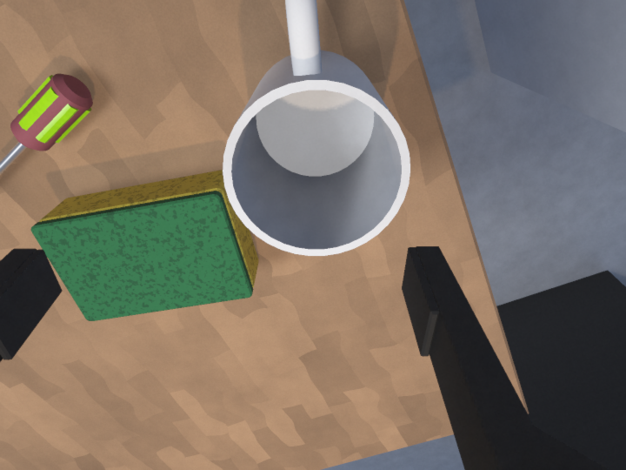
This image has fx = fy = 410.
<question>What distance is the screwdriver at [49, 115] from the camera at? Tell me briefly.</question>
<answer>The screwdriver at [49, 115] is at a depth of 18.9 centimetres.</answer>
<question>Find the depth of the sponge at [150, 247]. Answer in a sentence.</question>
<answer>From the lens, the sponge at [150, 247] is about 20.8 centimetres away.</answer>
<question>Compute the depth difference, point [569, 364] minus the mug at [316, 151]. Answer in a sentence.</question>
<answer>Point [569, 364] sits deeper in the scene than the mug at [316, 151], by 95.2 centimetres.</answer>
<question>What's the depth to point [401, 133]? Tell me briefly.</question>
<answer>The picture puts point [401, 133] at a depth of 13.6 centimetres.</answer>
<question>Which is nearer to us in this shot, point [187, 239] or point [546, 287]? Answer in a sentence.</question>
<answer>Between point [187, 239] and point [546, 287], the one closer to the camera is point [187, 239].</answer>
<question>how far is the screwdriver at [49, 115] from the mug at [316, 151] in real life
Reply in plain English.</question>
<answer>Straight-line distance, the mug at [316, 151] to the screwdriver at [49, 115]: 12.7 centimetres.</answer>
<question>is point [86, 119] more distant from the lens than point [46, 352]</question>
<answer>no</answer>
